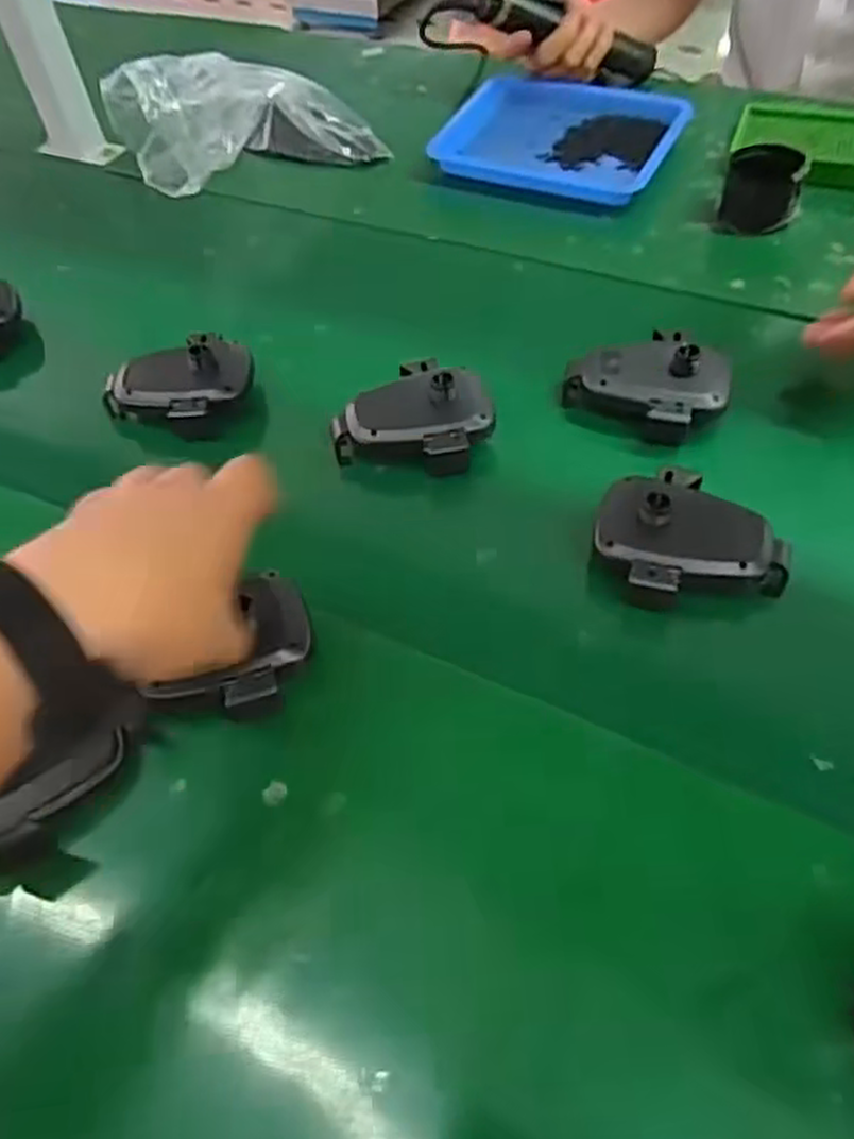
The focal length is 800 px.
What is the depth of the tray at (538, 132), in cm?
80.3
